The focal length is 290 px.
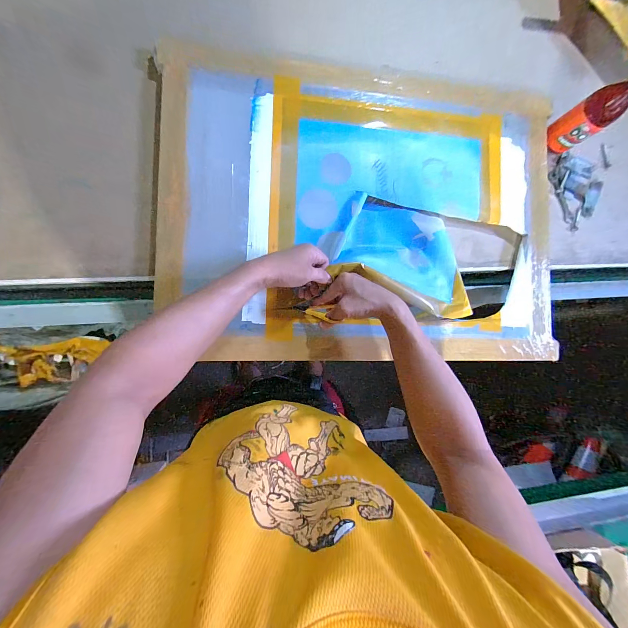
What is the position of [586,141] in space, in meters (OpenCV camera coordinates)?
(0.578, -0.365, 0.619)

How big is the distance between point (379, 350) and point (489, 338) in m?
0.225

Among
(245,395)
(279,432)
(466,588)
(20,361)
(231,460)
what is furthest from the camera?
(20,361)

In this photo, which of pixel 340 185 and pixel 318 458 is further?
pixel 340 185

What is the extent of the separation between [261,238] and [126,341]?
0.272 metres

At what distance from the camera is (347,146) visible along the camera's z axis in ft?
1.734

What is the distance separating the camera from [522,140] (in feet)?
1.891

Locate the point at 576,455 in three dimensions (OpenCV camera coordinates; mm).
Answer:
(1299, 702, 1445)

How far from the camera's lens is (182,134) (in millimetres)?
491

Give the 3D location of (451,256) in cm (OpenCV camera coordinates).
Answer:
(26.1, -10.9, 55.6)

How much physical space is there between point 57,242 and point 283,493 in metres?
0.524

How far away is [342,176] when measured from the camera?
52.3 centimetres

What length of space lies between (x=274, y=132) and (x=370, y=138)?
17.5cm

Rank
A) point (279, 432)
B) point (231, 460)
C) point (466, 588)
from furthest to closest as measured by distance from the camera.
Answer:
point (279, 432), point (231, 460), point (466, 588)

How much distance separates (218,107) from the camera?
0.498 metres

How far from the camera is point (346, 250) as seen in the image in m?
0.520

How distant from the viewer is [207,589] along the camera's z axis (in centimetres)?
16.0

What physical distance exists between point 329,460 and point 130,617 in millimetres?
270

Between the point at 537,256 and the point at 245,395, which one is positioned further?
the point at 537,256

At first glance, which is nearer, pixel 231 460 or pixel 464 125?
pixel 231 460

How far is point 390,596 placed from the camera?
0.187 meters

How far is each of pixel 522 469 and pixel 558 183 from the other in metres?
1.584

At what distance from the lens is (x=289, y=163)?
51.1 centimetres
